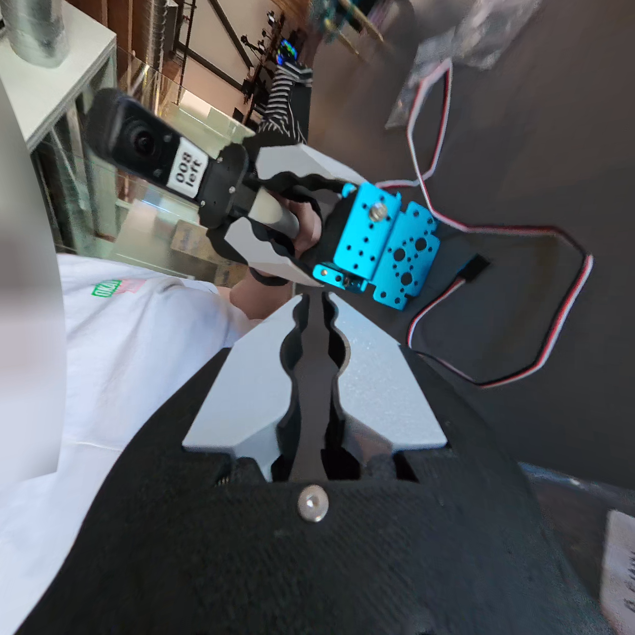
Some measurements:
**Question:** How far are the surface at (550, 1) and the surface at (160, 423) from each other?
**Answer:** 26.2 centimeters

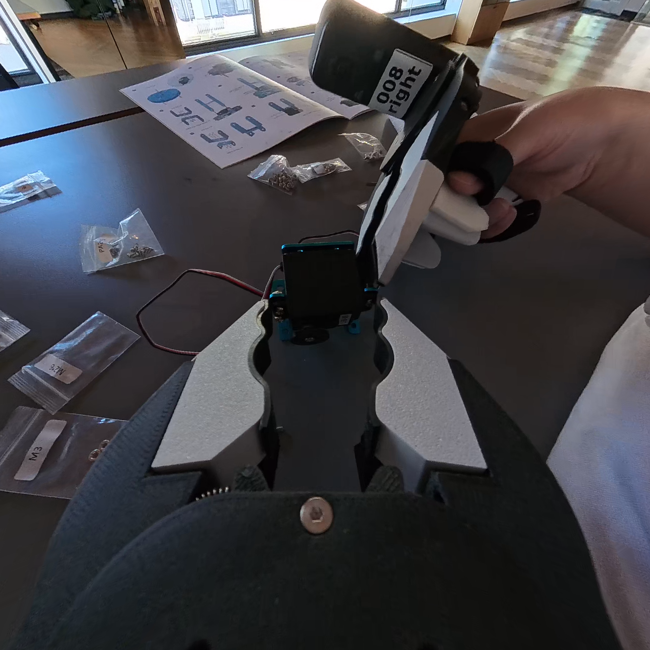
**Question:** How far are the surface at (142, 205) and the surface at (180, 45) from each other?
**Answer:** 376.2 centimeters

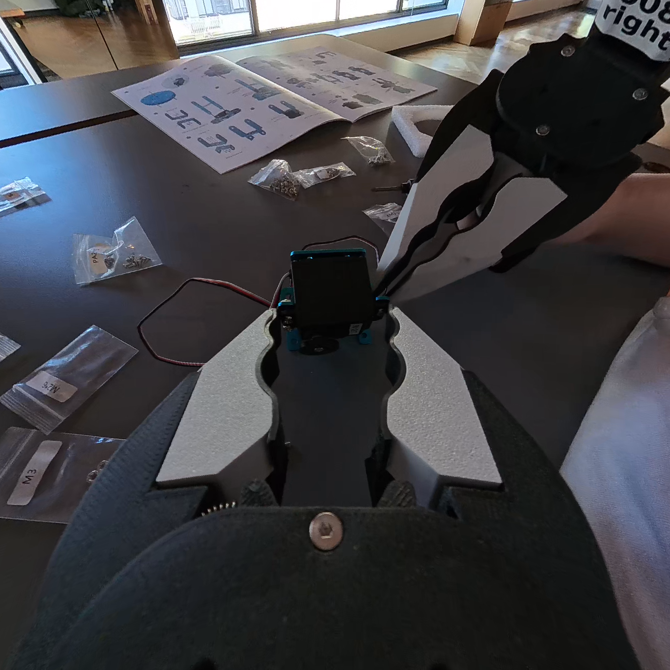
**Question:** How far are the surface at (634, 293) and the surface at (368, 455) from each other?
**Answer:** 26.5 centimeters

